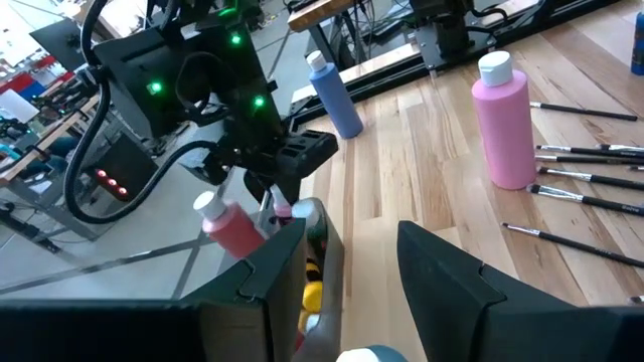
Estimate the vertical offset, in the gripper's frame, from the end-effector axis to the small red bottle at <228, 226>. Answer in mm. Down by 106 millimeters
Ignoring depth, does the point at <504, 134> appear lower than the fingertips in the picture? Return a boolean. False
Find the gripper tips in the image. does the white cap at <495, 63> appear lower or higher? Higher
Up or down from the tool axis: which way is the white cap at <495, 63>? Up
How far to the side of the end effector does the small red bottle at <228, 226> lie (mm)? Left by 112 millimeters
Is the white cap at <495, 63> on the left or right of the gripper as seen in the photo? Right
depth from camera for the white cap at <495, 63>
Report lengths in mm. ~300 millimeters
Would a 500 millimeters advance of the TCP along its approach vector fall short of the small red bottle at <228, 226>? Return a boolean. False
